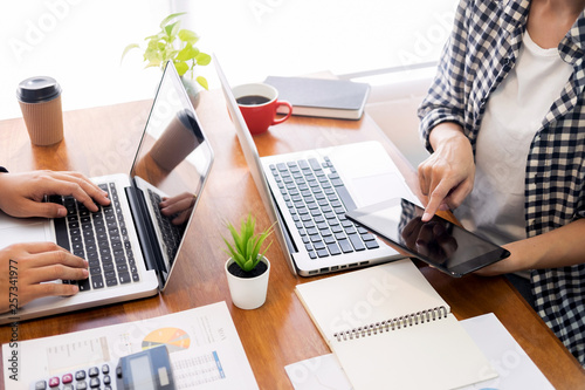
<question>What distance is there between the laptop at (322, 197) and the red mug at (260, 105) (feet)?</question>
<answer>approx 0.7 feet</answer>
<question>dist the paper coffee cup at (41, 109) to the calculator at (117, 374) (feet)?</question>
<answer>About 1.7 feet.</answer>
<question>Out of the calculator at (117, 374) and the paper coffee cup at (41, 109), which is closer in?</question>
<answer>I'd say the calculator.</answer>
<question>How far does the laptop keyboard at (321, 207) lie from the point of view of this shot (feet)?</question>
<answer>The laptop keyboard at (321, 207) sits about 4.3 feet away.</answer>
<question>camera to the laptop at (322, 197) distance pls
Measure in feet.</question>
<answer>Looks like 4.3 feet.</answer>
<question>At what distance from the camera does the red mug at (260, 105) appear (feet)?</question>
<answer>It's 4.7 feet away.</answer>
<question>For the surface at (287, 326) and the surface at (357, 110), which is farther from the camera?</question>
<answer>I'd go with the surface at (357, 110).</answer>
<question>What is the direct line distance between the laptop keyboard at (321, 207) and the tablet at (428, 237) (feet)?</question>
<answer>About 0.6 feet apart.</answer>
